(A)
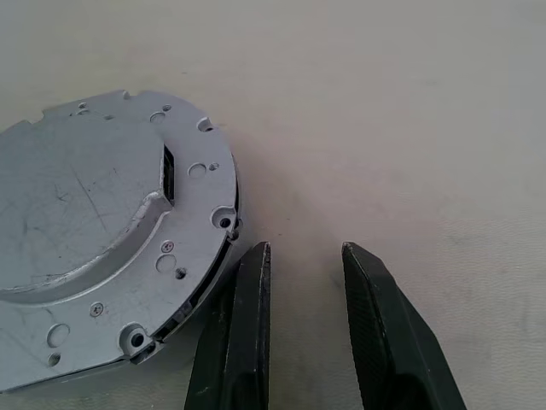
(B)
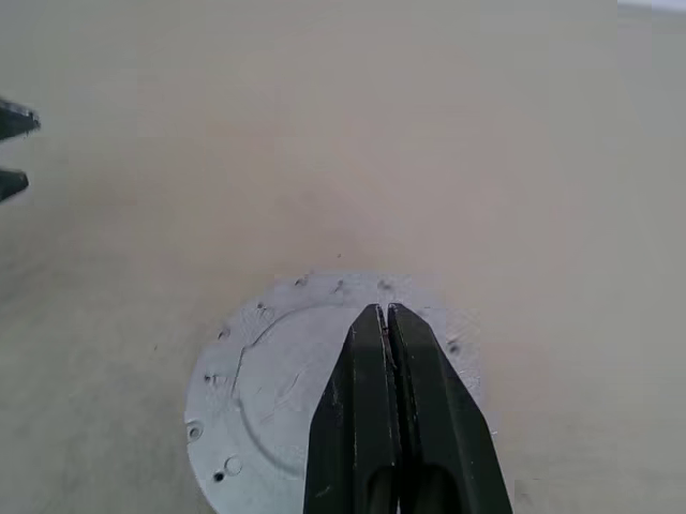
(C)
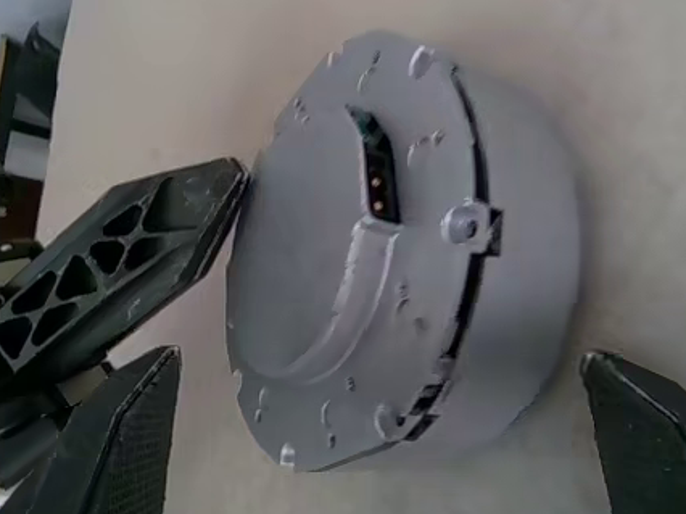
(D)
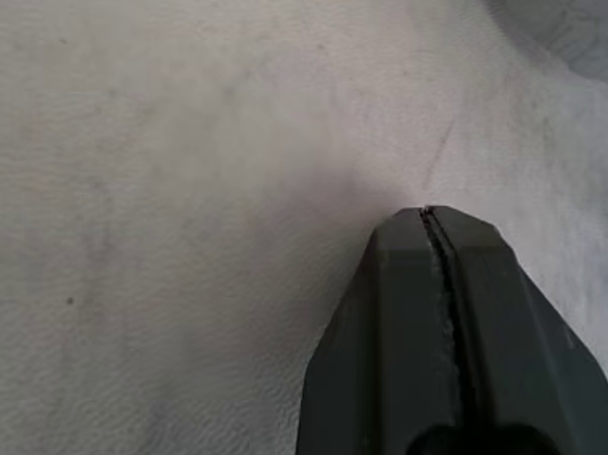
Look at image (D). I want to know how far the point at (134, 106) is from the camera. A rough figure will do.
9 cm.
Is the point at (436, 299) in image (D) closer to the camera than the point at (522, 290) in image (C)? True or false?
True.
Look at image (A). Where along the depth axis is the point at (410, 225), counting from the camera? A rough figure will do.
12 cm.
